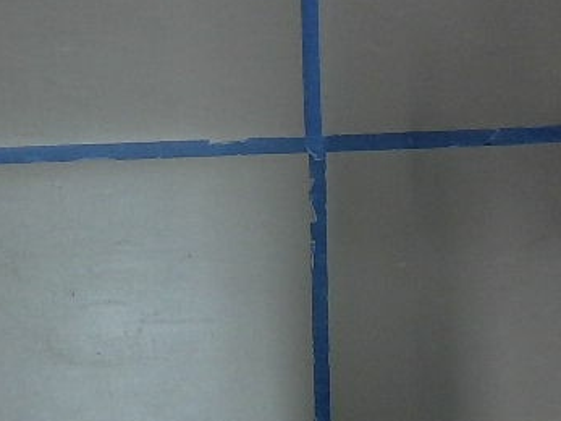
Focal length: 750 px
Operator: What's the distance to the point at [141, 329] from the camera position?
Robot: around 45.8 cm
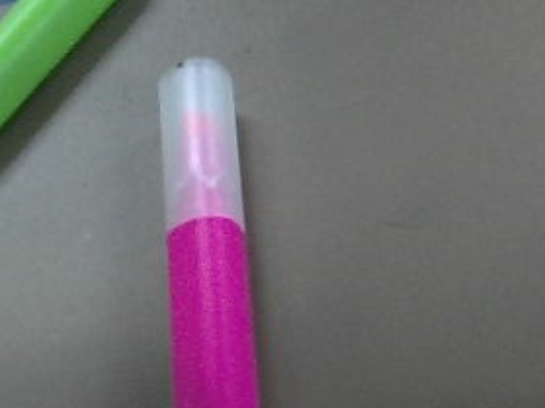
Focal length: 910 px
Operator: What's the distance to the pen at [208, 338] from the camera position?
Robot: around 16.1 cm
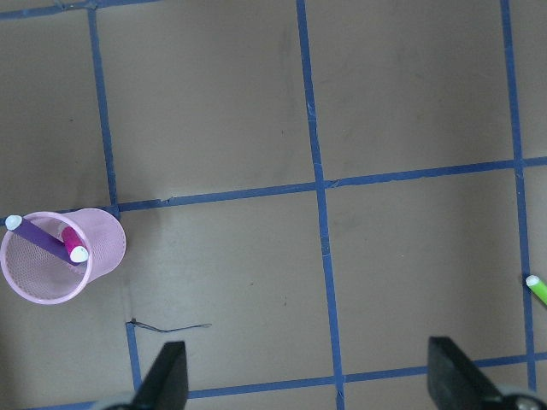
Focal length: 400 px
Operator: What's the distance to the point at [171, 84] from the camera position?
Robot: around 46.9 cm
